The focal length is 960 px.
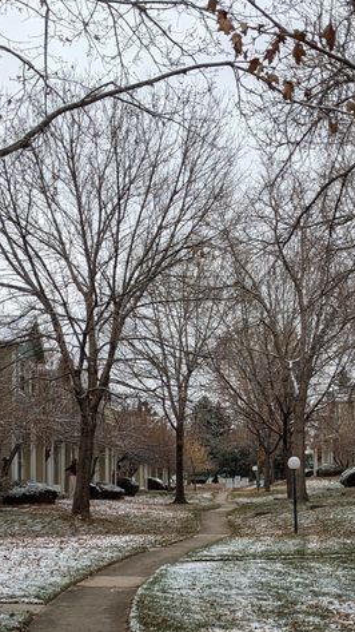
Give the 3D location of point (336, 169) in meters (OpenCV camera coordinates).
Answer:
(2.53, -2.28, 15.58)

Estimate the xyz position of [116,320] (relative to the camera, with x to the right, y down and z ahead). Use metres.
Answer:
(-1.63, 0.14, 26.02)

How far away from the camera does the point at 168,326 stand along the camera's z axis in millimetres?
35909

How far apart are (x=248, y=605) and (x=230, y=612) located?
49cm

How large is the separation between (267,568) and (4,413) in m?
16.7

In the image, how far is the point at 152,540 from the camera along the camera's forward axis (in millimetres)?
21825

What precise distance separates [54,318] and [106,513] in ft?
29.9

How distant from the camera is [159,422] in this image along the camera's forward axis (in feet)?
211

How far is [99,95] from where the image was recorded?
25.4 feet

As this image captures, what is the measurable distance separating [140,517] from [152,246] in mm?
9375

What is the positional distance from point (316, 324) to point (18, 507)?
1155 centimetres

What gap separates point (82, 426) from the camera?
87.7 ft

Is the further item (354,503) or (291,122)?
(354,503)

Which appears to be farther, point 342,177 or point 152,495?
point 152,495

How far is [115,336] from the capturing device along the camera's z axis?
26.0m

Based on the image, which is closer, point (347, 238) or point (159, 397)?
point (347, 238)

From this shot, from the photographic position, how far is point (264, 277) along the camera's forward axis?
33.0 metres

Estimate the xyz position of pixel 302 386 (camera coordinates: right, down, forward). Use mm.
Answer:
(4187, 2379, 31975)

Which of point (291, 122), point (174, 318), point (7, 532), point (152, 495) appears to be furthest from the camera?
point (152, 495)

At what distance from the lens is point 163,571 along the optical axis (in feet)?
46.3

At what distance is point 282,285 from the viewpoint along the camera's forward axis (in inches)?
1346

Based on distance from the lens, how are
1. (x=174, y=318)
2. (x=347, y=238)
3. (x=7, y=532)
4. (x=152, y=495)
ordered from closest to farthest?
(x=347, y=238)
(x=7, y=532)
(x=174, y=318)
(x=152, y=495)

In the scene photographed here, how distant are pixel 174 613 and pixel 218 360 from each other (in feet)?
86.1
